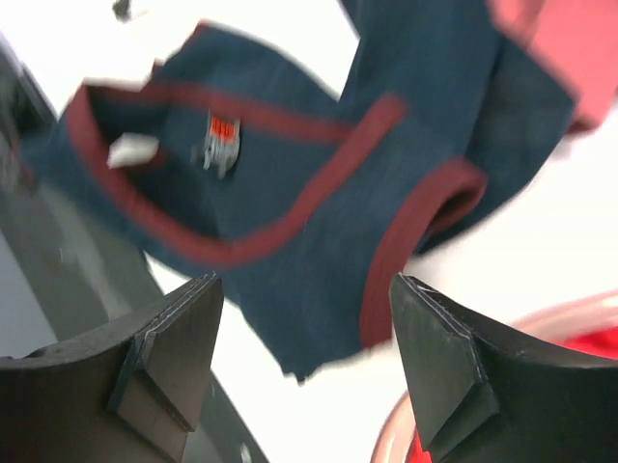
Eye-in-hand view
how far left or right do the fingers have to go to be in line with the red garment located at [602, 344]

right: 15.1 centimetres

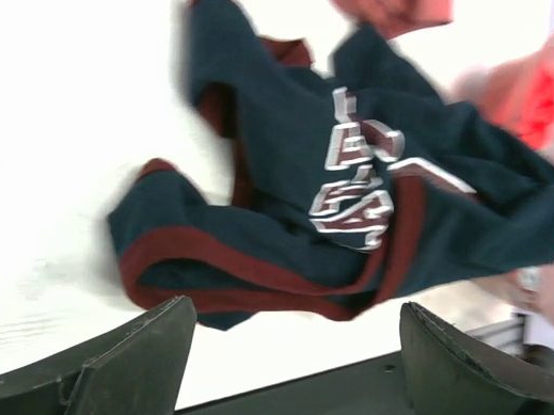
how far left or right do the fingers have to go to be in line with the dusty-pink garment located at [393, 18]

right: 7.3 centimetres

